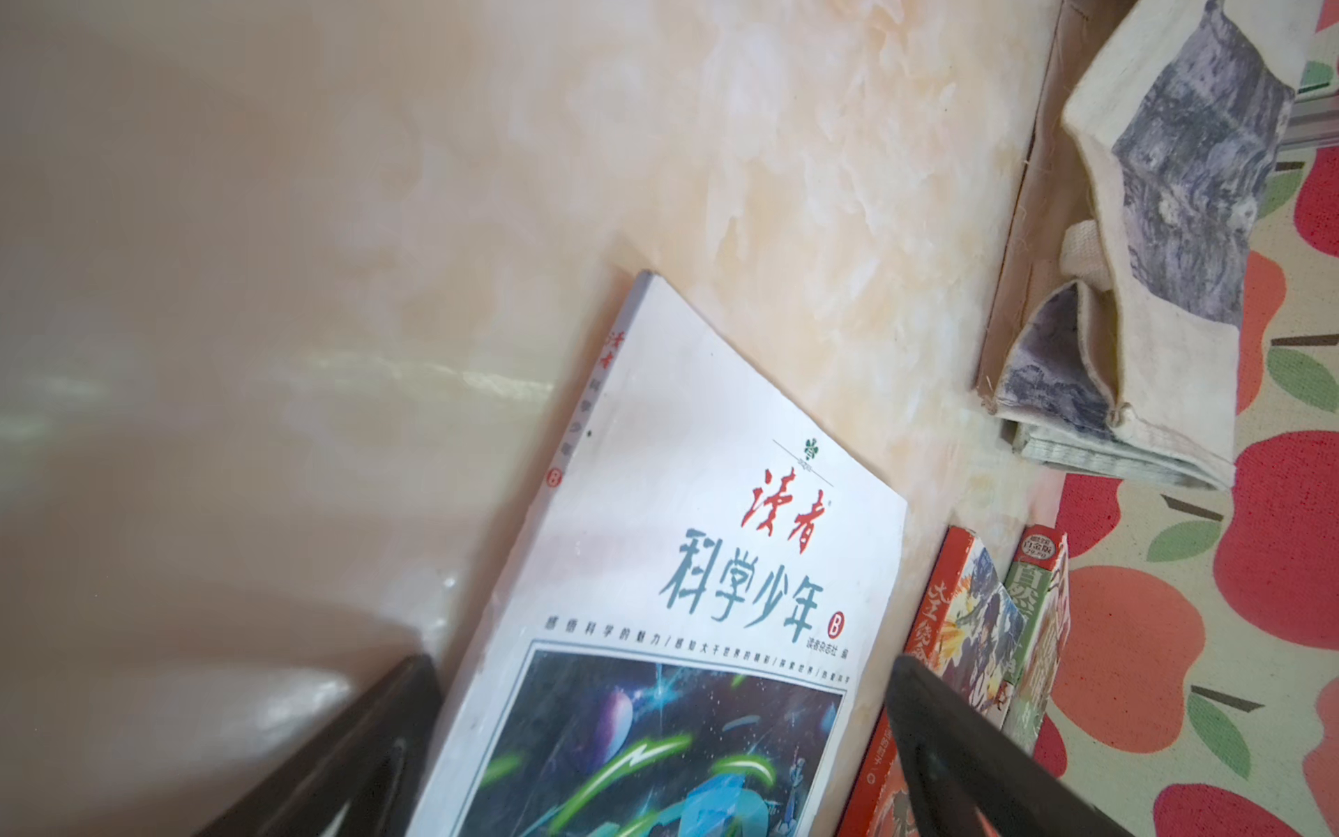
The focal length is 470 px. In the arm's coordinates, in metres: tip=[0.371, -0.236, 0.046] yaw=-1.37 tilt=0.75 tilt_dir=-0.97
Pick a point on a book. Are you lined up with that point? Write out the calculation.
Book: at (653, 695)
Spot straight below the gripper: (582, 605)
Offset right in the image ≈ 0.021 m
Offset up in the image ≈ -0.036 m
Image right, in the arm's axes = (cos(yaw), sin(yaw)) = (cos(-1.37), sin(-1.37)) = (0.199, -0.980)
Image up, in the arm's axes = (-sin(yaw), cos(yaw)) = (0.980, 0.199)
Move = offset right * image right + offset up * image up = 0.021 * (0.199, -0.980) + (-0.036) * (0.980, 0.199) = (-0.031, -0.028) m
New position = tip + move = (0.371, -0.236) + (-0.031, -0.028) = (0.340, -0.264) m
Distance to move = sqrt((-0.031)^2 + (-0.028)^2) = 0.042 m
Lined up (within 0.02 m)? 0.042 >= 0.02, so no
